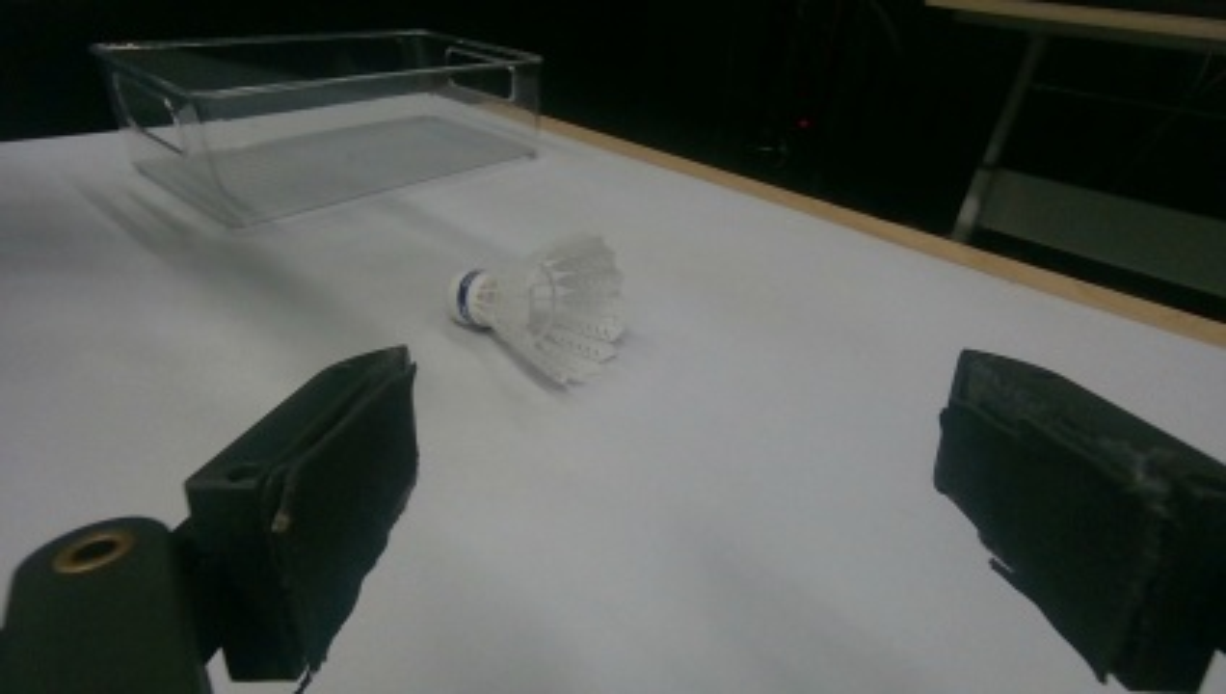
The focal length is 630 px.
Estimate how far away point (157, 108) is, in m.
0.358
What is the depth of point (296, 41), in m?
0.471
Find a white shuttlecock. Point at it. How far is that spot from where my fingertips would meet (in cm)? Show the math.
Where the fingertips would meet: pixel (661, 383), depth ≈ 11.2 cm
White shuttlecock: pixel (547, 302), depth ≈ 25.7 cm
Forward = object depth - fingertip depth = 25.7 - 11.2 = 14.5 cm
Right of the fingertips ≈ -3.5 cm
Down from the fingertips ≈ -2.4 cm
Straight-line distance = √(forward² + right² + down²) = √(14.5² + (-3.5)² + (-2.4)²) = 15.1 cm
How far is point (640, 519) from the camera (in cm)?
20.8
